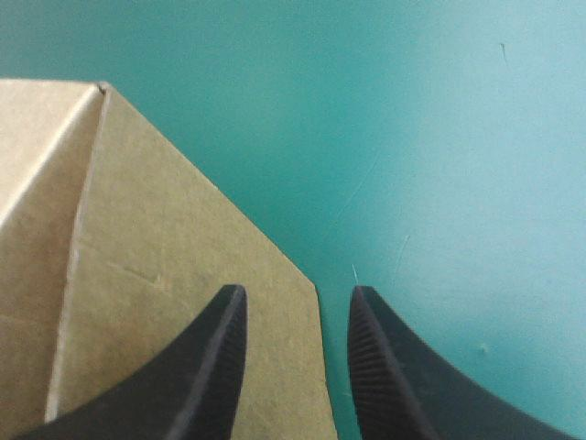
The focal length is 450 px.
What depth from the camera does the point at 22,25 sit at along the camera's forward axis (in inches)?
18.55

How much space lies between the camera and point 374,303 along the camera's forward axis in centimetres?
10.6

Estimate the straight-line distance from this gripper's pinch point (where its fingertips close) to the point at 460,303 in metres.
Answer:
0.143

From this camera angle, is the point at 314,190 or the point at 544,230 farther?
the point at 314,190

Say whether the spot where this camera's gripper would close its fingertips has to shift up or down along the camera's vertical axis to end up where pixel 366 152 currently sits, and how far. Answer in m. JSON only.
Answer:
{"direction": "up", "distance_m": 0.061}

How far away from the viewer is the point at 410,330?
0.095 metres

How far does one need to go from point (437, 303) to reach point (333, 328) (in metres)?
0.058

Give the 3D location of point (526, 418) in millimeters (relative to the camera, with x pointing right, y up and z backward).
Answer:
(34, -32, -66)

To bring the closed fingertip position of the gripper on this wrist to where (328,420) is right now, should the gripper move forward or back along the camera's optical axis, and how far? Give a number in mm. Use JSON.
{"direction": "forward", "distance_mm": 110}

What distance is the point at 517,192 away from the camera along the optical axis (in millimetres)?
239

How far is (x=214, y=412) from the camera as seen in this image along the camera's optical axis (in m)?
0.084

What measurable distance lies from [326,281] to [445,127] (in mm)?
114

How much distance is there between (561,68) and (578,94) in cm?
1.8

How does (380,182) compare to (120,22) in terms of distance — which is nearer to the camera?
(380,182)

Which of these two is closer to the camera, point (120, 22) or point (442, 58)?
point (442, 58)

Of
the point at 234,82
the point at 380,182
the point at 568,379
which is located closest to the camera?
the point at 568,379

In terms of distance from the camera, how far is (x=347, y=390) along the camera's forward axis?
24.2 cm

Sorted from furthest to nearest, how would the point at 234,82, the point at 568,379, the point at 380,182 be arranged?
1. the point at 234,82
2. the point at 380,182
3. the point at 568,379

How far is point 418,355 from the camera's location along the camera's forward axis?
85mm

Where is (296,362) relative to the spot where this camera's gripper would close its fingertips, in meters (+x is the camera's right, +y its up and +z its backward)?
(0.001, -0.043, -0.087)

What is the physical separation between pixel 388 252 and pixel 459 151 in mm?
70

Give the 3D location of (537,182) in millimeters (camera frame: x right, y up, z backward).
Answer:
(127, 8, -237)

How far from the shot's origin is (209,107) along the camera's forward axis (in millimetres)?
340

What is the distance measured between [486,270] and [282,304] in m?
0.108

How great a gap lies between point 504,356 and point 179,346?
0.617 ft

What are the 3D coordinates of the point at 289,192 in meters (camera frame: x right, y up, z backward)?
(-0.001, 0.004, -0.293)

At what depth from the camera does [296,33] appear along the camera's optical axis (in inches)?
12.94
